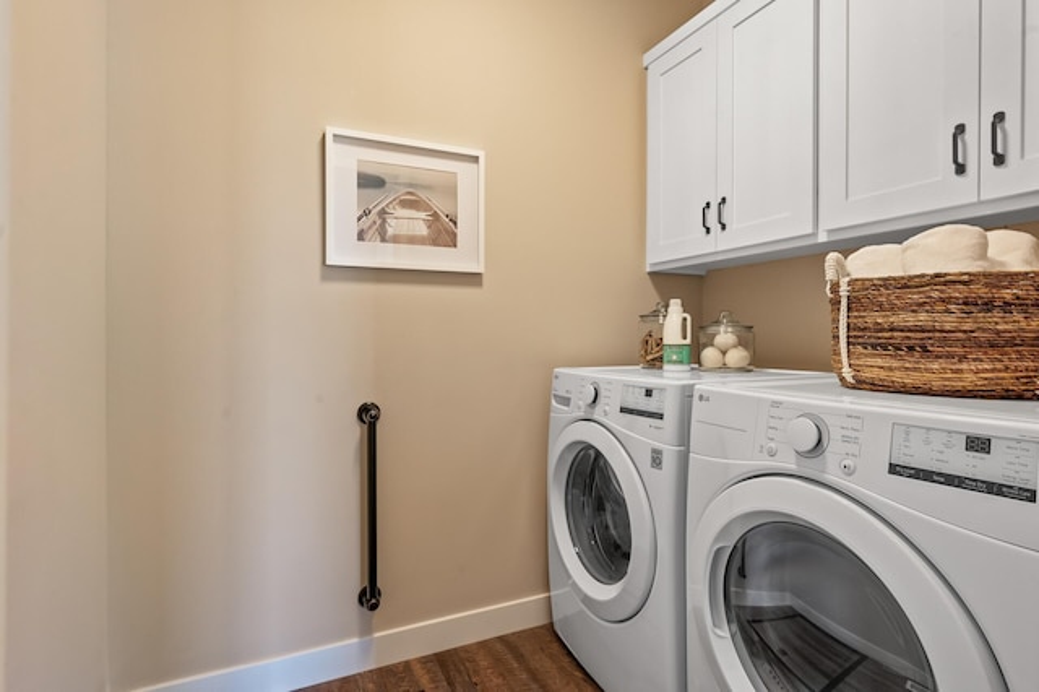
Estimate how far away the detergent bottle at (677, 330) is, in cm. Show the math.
Edge pixels: (677, 298), (677, 371)
Physical size ≈ 22.7 cm
Size in pixels = 371 - 298 = 73 px
Focal length ≈ 540 px
Distance from the camera = focal length * physical size / size in pixels = 540 * 22.7 / 73 = 167.9 cm
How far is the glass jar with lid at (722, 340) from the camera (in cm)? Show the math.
Edge pixels: (725, 311), (725, 369)
Physical size ≈ 19.5 cm
Size in pixels = 369 - 311 = 58 px
Distance from the camera = focal length * physical size / size in pixels = 540 * 19.5 / 58 = 181.6 cm
